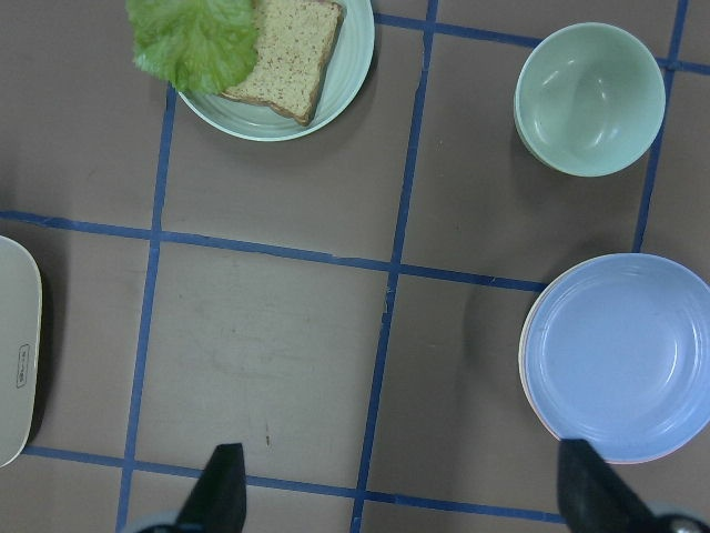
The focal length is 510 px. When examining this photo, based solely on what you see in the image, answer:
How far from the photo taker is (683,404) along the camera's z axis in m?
0.514

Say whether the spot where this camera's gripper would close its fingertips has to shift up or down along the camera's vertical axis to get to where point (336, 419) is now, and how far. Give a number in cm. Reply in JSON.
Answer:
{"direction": "down", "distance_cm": 10.1}

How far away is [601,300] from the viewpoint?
0.519 meters

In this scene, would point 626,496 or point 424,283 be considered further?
point 424,283

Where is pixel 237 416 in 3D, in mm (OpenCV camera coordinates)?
(-126, 157, 532)

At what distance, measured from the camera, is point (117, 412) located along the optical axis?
20.87 inches

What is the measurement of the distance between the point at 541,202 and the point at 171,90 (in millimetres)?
388

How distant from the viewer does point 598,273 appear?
1.667 feet

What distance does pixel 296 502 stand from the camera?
53.8 centimetres

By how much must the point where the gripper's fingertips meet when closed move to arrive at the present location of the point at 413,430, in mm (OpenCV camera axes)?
(44, 113, 374)

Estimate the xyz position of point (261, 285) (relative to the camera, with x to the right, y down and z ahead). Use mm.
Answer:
(-100, 21, 523)

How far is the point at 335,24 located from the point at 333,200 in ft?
0.542

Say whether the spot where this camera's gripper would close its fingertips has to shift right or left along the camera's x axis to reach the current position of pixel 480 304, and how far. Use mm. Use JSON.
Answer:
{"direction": "right", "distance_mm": 112}

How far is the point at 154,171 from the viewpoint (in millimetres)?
514

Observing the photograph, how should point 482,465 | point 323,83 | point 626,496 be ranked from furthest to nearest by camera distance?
point 482,465 > point 323,83 > point 626,496

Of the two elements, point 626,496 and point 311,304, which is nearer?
point 626,496

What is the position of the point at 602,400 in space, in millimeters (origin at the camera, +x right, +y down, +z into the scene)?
(250, 139, 527)

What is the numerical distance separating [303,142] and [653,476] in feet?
1.662

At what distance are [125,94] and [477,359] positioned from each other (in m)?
0.443

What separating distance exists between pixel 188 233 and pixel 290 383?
0.185m

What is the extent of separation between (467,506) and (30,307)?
48.3cm

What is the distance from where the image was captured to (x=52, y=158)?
51.2cm

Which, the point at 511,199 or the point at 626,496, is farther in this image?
the point at 511,199

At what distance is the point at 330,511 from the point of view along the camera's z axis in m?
0.539

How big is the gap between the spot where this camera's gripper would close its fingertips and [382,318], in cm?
36.6

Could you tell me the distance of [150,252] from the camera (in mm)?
519

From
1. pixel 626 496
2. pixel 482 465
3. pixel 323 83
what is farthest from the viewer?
pixel 482 465
